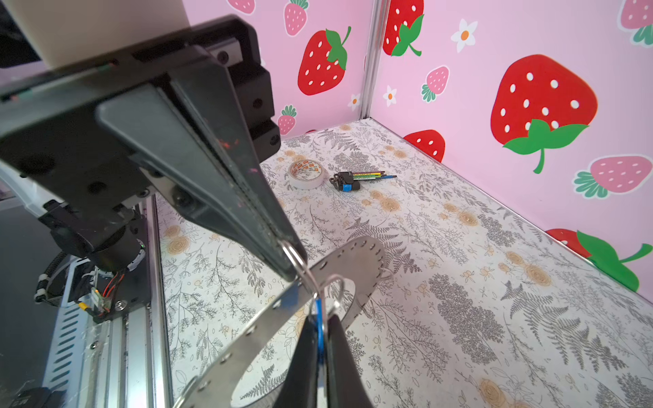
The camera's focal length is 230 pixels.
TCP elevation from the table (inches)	10.5
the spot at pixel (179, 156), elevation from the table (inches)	12.7
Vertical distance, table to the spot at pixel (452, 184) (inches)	0.0
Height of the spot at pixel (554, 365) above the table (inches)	0.0
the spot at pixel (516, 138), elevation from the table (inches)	5.0
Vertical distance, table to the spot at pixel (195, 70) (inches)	13.4
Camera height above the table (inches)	14.5
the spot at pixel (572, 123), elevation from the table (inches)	7.4
